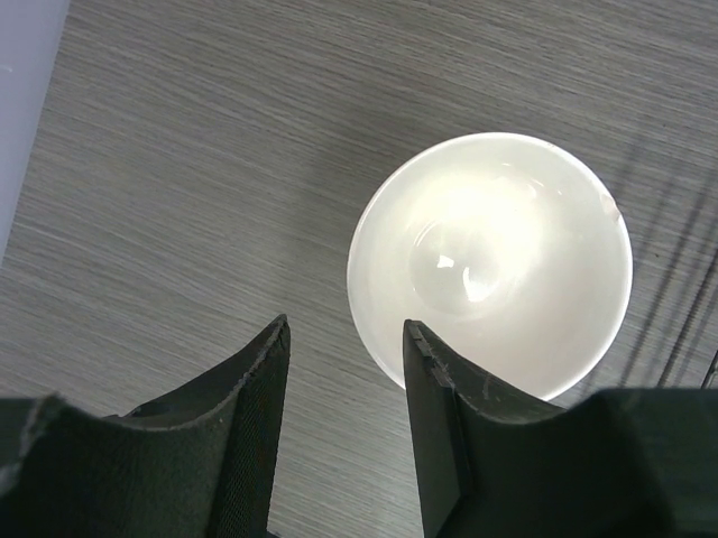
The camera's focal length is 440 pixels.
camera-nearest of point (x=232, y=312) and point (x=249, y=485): Point (x=249, y=485)
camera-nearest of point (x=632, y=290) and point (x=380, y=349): Point (x=380, y=349)
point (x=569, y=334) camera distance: 20 cm
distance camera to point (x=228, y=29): 28 cm
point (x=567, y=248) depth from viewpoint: 21 cm
